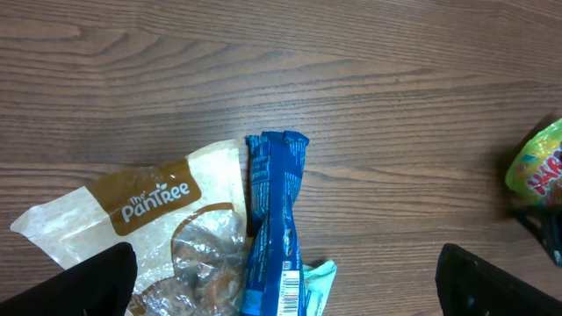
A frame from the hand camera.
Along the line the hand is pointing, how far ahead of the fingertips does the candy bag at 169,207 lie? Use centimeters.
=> 11.5 centimeters
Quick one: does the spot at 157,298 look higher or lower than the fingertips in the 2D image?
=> lower
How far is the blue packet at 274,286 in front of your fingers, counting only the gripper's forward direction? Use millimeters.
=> 78 millimeters
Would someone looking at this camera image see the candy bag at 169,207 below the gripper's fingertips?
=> no
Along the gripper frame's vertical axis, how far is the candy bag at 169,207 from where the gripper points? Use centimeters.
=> down: 6.2 centimeters
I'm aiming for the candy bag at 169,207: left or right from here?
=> left
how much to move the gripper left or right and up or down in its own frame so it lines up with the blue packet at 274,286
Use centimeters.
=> left: 0.5 centimeters; down: 10.7 centimeters
